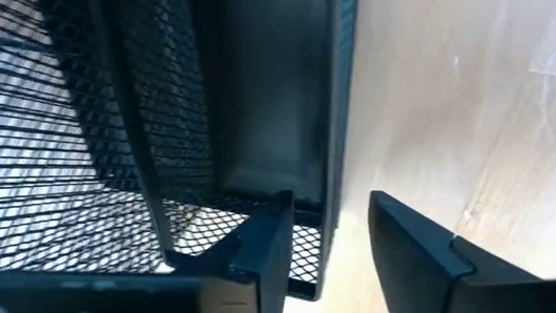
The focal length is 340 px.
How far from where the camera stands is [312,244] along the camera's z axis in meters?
0.14

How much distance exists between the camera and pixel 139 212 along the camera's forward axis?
170 millimetres

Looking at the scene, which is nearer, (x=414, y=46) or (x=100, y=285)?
(x=100, y=285)

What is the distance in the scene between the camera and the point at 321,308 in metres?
0.16

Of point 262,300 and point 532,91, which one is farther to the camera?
point 532,91

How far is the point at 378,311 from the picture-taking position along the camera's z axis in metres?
0.15

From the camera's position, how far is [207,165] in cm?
14.1

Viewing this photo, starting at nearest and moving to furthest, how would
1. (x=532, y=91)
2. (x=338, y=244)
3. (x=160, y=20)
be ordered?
(x=532, y=91) < (x=160, y=20) < (x=338, y=244)

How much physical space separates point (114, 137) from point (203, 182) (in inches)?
1.77

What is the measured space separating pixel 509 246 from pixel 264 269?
0.324 feet

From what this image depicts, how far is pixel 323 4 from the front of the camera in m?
0.10

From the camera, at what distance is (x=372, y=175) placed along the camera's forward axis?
117 mm

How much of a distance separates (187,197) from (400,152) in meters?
0.09

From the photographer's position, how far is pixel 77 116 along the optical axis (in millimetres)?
152

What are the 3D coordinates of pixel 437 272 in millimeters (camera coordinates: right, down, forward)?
(29, 21, 61)

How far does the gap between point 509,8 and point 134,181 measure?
0.16 m

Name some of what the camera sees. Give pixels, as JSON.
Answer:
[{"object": "black mesh organizer", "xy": [171, 113]}]

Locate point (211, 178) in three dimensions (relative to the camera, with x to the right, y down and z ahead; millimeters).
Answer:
(-27, 9, 144)
